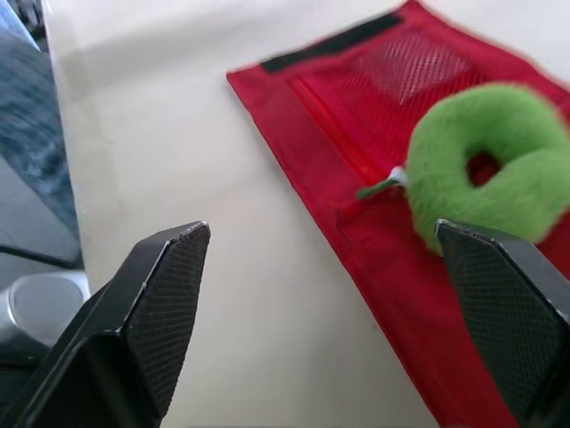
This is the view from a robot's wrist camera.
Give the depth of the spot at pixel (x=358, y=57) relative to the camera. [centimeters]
26.2 centimeters.
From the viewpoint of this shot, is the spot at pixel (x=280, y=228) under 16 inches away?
Yes.
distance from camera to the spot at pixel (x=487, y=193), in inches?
5.2 inches.
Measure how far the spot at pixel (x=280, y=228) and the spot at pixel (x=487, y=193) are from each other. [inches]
3.8 inches.
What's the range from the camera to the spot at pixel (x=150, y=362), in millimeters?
64 millimeters.
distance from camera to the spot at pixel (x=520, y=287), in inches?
2.6 inches.
